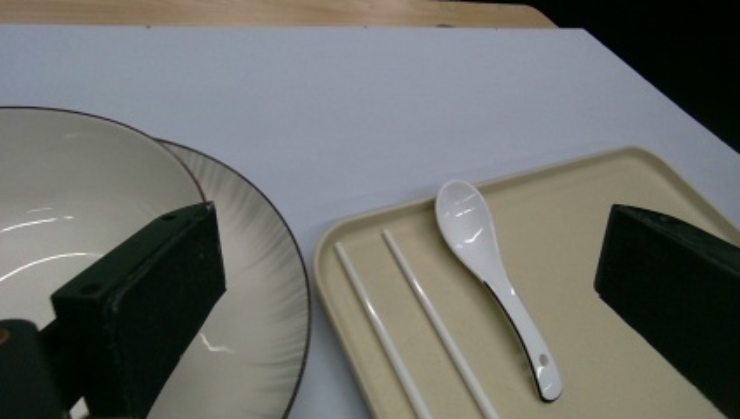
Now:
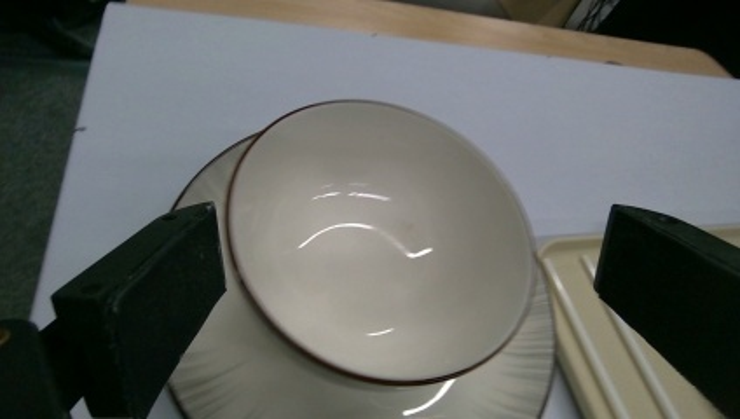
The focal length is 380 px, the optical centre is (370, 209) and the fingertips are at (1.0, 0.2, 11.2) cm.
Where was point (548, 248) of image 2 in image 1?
[335, 231]
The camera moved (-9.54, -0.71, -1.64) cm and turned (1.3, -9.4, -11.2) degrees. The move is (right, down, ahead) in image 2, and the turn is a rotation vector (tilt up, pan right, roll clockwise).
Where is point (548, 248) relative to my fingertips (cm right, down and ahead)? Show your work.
Match in image 1: (335, 231)
Lens distortion: small
Corrected for the turn = (335, 231) rotated by (-1.3, 9.4, 11.2) degrees = (393, 238)
Shift in x = 393 - 548 = -155 px
Pixels from centre = 393 - 370 = 23 px
Depth = (focal length * move right - pixels from centre * move ahead) / shift = (380 * (-9.54) - 23 * (-1.64)) / (-155) = (-3625.2 - (-37.72)) / (-155) = -3587.48 / (-155) = 23.1 cm
Right of the camera = (x - centre x) * depth / focal length = (548 - 370) * 23.1 / 380 = 10.8 cm
Down from the camera = (y - centre y) * depth / focal length = (248 - 209) * 23.1 / 380 = 2.4 cm
From the fingertips = (right, down, depth) - fingertips = (10.8, 2.4, 23.1) - (1.0, 0.2, 11.2) = (9.8, 2.2, 11.9) cm
Would the fingertips close on that exact spot? no
